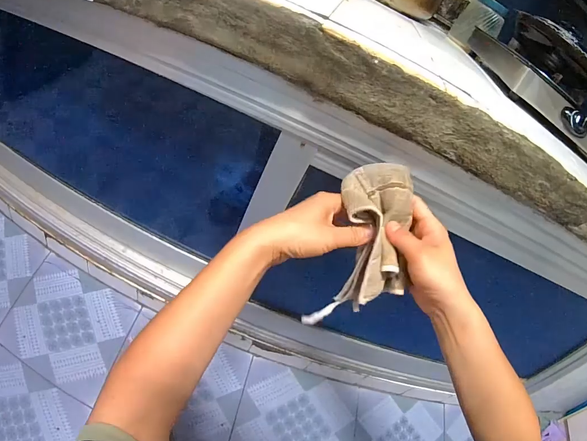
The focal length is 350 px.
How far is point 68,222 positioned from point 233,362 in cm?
53.4

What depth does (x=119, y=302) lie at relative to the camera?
78.6 cm

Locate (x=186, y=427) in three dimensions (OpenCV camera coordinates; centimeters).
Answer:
(-24.9, 46.8, 65.5)

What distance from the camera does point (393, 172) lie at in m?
0.352

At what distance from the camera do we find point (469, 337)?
30.7 cm

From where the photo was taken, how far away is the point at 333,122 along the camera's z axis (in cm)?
40.8

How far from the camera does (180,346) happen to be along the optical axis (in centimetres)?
26.5

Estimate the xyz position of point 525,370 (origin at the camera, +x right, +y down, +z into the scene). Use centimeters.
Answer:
(67.0, 47.2, 79.9)

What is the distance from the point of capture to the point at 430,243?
0.329 meters

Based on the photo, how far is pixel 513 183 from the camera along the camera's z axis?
0.386m

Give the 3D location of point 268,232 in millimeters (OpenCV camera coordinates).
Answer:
(-23, 11, 318)

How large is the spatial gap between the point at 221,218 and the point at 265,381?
435 millimetres

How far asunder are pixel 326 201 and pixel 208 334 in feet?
0.576

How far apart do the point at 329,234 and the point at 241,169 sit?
0.312 metres

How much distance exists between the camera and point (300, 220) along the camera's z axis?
33.6 cm

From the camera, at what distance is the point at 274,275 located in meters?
0.709

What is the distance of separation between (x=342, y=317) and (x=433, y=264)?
0.463 meters

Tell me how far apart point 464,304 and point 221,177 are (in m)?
0.468
